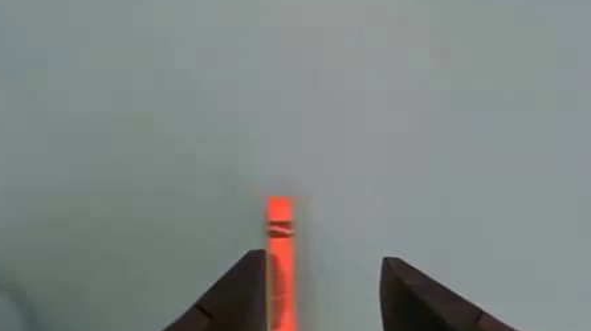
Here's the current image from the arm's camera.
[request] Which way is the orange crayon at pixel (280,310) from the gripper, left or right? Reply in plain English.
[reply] left
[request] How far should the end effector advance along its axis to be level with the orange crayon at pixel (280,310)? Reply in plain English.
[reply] 3.7 cm from the fingertips.
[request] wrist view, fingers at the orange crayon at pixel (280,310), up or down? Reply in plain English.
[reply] Shift down.
